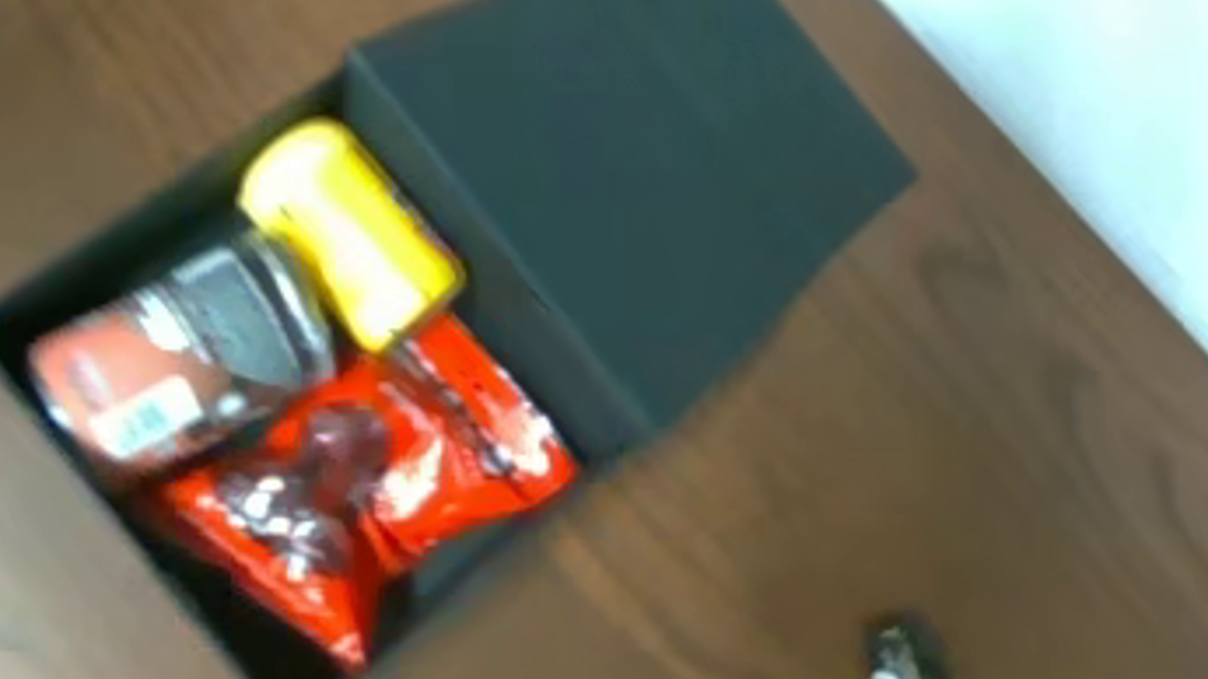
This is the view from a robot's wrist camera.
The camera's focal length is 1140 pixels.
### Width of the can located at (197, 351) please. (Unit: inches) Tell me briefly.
The physical width of the can located at (197, 351) comes out to 2.5 inches.

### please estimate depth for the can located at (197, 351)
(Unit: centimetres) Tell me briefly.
The can located at (197, 351) has a depth from the camera of 42.7 centimetres.

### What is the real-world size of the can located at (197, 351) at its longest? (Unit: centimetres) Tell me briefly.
Measured along its longest side, the can located at (197, 351) is about 10.6 centimetres.

